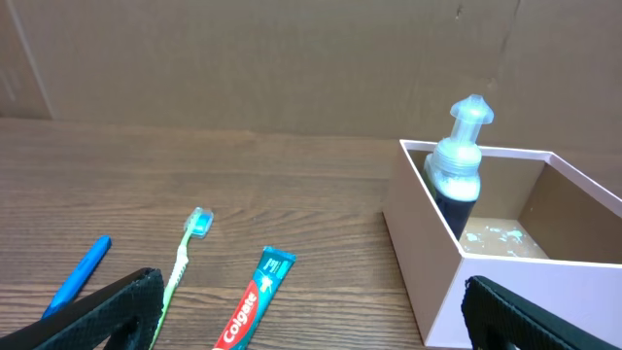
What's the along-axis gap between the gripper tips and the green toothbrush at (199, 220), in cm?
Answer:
Estimated 22.9 cm.
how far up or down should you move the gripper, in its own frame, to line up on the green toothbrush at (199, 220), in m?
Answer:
It's 0.131 m down in the gripper's frame.
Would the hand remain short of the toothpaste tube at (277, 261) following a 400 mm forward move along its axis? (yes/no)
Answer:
no
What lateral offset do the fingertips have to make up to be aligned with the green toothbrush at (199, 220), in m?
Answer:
Estimate: 0.128 m left.
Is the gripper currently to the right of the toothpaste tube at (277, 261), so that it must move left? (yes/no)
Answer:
yes
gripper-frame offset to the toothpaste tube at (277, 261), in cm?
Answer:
The gripper should go 3.4 cm left, 14.2 cm down and 17.5 cm forward.
